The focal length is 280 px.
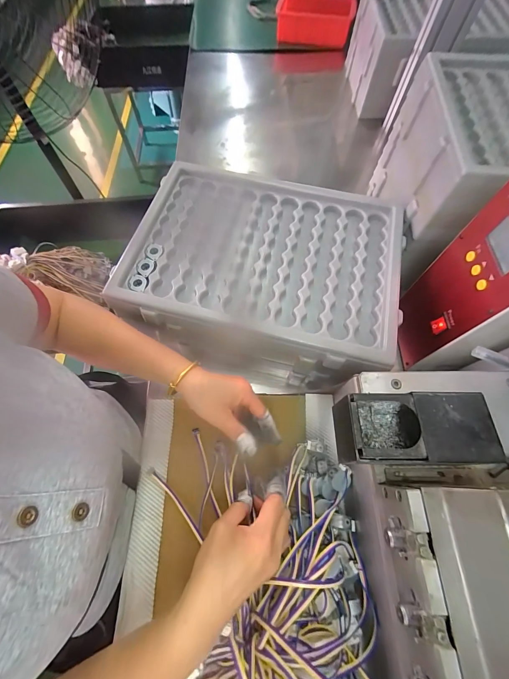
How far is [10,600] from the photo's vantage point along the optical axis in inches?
6.38

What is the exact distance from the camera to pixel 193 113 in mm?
770

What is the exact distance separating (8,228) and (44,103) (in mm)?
378

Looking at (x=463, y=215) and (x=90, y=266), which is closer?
(x=463, y=215)

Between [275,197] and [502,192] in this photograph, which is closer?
[502,192]

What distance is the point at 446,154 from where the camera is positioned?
37.7 cm

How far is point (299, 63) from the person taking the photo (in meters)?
0.996

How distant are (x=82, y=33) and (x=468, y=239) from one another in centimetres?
198.5

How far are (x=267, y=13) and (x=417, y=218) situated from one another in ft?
4.185

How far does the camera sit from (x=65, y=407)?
0.728 feet

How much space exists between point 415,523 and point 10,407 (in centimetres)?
29.8

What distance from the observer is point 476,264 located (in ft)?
1.077

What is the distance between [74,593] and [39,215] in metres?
1.022

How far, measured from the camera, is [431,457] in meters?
0.222

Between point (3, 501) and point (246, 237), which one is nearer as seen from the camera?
point (3, 501)

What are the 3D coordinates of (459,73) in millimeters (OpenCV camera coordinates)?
(330, -432, 456)

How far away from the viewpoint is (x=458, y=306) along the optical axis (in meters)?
0.354

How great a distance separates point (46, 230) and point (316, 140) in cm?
87.7

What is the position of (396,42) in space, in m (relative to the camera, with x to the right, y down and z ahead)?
(0.331, -0.699, 0.656)

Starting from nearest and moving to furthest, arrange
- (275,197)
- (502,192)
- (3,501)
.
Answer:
(3,501)
(502,192)
(275,197)

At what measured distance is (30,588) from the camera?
0.561 feet

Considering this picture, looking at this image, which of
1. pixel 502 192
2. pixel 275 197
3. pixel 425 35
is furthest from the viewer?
pixel 425 35

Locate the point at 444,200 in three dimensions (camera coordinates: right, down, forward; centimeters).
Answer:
(25.0, -18.5, 37.6)
